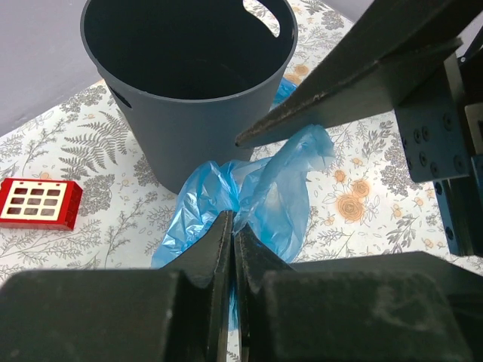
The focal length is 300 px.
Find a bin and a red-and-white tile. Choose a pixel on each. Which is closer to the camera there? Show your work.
Bin: pixel (189, 90), depth ≈ 45.0 cm
Red-and-white tile: pixel (40, 204), depth ≈ 39.5 cm
Depths: 39.5 < 45.0
Answer: red-and-white tile
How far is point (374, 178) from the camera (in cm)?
49.3
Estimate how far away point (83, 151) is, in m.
0.470
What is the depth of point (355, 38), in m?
0.093
